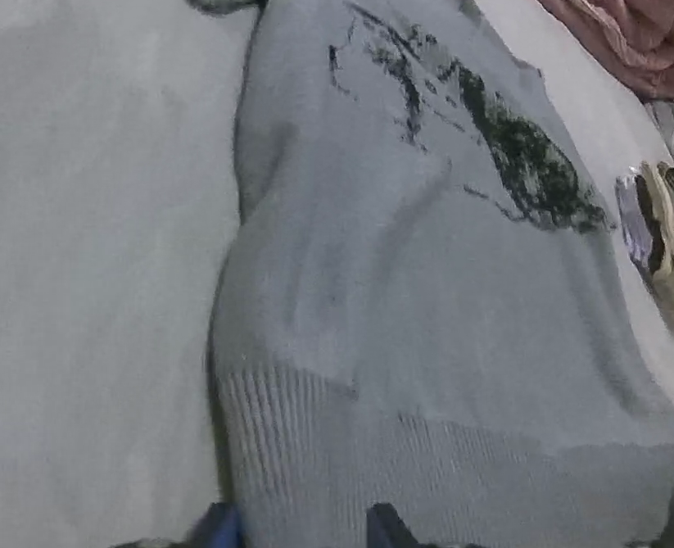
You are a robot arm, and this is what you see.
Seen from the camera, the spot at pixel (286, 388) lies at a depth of 177 mm.
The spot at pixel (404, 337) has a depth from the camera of 252 mm.
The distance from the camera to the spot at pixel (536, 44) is 768 mm.
